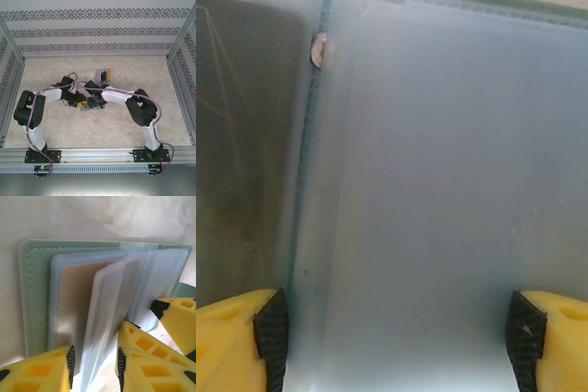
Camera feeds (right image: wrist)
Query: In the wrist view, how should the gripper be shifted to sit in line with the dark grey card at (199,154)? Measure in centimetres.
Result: Adjust 3.9 cm to the left and 3.1 cm up.
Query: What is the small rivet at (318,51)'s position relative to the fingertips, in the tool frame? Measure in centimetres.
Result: Head 1.5 cm to the left, 4.9 cm up and 1.5 cm forward.
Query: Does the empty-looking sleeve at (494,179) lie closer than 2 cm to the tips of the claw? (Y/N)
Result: N
